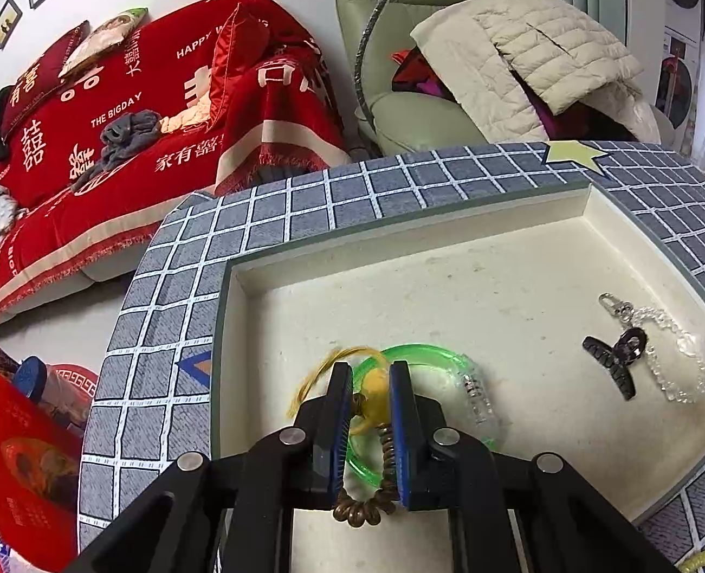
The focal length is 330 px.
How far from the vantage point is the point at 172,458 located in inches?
6.03

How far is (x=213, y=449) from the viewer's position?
0.124 meters

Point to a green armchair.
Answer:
(377, 29)

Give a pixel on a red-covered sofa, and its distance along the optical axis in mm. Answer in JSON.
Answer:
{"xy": [152, 94], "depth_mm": 1054}

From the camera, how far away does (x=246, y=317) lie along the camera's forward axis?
210 millimetres

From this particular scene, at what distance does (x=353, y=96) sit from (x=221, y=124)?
0.755 meters

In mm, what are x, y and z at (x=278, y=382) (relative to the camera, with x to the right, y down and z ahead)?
(-42, 53, 178)

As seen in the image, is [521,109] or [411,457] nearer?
[411,457]

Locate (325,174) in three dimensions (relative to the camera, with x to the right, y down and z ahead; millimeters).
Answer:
(-28, -116, 334)

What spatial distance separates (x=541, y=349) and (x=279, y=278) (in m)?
0.171

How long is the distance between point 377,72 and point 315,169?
0.381 metres

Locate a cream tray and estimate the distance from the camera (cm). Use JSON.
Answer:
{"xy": [477, 263], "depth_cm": 21.5}

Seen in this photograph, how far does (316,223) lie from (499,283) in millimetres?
158

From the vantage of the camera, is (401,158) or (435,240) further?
(401,158)

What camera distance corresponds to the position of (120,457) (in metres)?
0.151

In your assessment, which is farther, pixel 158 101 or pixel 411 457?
pixel 158 101

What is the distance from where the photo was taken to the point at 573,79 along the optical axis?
0.404 metres

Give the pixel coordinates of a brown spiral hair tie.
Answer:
(364, 508)

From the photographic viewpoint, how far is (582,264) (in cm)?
19.9

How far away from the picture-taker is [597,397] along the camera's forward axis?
0.441ft

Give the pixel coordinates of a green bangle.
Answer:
[423, 352]

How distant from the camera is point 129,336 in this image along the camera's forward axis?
0.217 meters
